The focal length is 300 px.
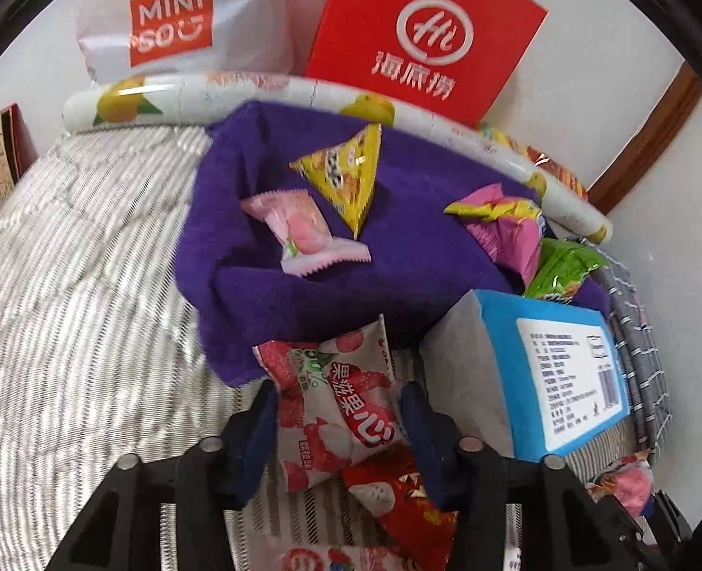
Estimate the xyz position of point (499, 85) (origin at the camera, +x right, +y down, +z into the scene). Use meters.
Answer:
(0.183, -0.251, 0.270)

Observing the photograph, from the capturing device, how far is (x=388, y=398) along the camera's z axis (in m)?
0.123

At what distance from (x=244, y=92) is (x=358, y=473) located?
0.954ft

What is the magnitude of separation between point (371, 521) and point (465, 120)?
407mm

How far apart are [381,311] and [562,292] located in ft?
0.558

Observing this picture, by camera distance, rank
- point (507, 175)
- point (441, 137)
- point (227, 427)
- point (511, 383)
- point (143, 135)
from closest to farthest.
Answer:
point (227, 427) → point (511, 383) → point (143, 135) → point (441, 137) → point (507, 175)

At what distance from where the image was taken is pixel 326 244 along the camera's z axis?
15.1 centimetres

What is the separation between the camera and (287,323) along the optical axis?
4.84 inches

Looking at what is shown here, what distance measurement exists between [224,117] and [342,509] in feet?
1.013

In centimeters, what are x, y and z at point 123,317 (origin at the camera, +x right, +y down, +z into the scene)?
(-11.9, 1.4, 12.1)

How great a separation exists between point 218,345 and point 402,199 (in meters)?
0.191

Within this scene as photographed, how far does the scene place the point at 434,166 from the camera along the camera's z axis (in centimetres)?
28.6

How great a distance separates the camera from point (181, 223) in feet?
0.547

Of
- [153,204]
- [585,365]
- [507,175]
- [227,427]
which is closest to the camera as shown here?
[227,427]

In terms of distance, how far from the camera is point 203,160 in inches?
5.79

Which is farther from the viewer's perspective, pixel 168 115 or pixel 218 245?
pixel 168 115

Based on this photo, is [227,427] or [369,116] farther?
[369,116]

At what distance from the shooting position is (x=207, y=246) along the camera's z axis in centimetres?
11.3

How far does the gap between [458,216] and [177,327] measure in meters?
0.234

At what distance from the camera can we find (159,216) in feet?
0.540

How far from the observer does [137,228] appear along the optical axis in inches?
6.07

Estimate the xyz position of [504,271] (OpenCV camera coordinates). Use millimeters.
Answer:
(133, -14, 233)
